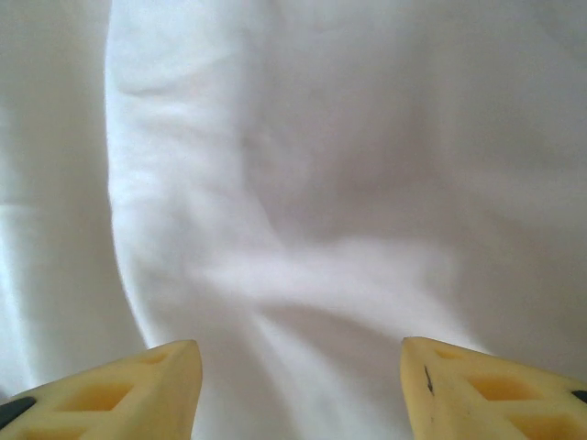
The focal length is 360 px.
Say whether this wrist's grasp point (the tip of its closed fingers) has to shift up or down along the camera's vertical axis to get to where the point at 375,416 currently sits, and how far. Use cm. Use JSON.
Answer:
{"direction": "down", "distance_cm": 3.4}

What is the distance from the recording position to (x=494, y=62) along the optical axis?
0.335ft

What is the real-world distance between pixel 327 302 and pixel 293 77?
8.2 cm

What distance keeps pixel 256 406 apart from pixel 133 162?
0.12 metres

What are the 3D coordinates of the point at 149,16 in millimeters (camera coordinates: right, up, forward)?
(-63, 88, 153)

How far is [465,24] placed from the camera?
0.342ft

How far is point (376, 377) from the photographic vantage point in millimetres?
124

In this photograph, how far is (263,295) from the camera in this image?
0.14 m

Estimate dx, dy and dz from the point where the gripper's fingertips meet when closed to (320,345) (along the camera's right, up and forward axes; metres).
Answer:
(0.008, -0.011, 0.039)

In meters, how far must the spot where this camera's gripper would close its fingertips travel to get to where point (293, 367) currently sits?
0.05

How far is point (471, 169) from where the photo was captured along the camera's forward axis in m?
0.11

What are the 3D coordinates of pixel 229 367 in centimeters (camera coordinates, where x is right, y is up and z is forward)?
(-2.8, -6.2, 15.0)

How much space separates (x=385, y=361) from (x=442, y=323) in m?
0.02

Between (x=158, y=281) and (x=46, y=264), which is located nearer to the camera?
(x=158, y=281)

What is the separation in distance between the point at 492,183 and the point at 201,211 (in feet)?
0.35

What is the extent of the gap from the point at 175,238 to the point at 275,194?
0.174 ft

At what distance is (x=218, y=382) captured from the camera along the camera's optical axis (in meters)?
0.15

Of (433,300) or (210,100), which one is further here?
(210,100)

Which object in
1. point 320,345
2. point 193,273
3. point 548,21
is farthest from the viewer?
point 193,273

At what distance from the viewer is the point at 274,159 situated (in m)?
0.13

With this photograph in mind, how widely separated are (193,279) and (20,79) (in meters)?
0.15

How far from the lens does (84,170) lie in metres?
0.18

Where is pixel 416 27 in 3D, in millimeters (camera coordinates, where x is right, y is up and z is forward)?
(37, 59, 110)

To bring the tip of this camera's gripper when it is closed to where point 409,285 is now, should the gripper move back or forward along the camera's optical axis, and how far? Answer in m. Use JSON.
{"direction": "forward", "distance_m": 0.024}

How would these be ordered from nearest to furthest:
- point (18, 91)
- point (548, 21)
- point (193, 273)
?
point (548, 21)
point (193, 273)
point (18, 91)

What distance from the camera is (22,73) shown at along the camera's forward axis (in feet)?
0.63

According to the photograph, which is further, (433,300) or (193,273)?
(193,273)
